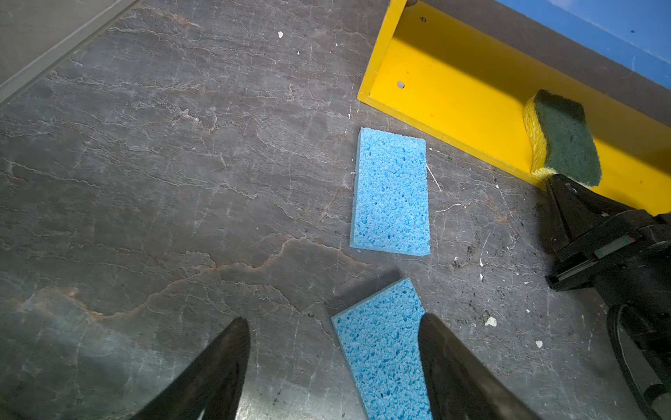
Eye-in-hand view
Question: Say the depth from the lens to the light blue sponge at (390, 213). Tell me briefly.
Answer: About 23.0 centimeters.

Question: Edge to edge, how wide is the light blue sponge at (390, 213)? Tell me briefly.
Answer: Probably around 7.8 centimeters.

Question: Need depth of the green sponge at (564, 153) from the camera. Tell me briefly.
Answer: About 26.8 centimeters from the camera.

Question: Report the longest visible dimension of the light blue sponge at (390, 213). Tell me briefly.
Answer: About 12.1 centimeters.

